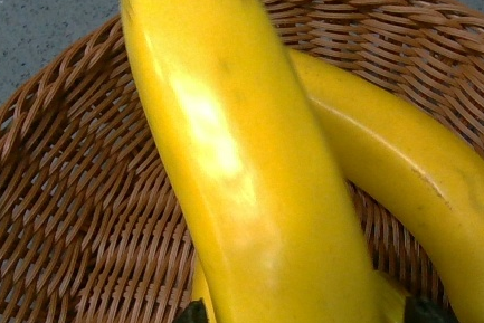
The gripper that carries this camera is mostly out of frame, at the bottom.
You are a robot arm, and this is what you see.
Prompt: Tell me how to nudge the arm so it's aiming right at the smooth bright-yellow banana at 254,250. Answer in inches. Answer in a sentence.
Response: Move the gripper 0.3 in to the left and 0.7 in up.

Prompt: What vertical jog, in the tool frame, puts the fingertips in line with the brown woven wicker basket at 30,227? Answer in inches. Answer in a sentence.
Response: For the arm to point straight at the brown woven wicker basket at 30,227, its up/down shift in the gripper's own frame is 1.3 in down.

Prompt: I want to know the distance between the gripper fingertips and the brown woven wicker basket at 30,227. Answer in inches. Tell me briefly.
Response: Estimated at 5.5 in.

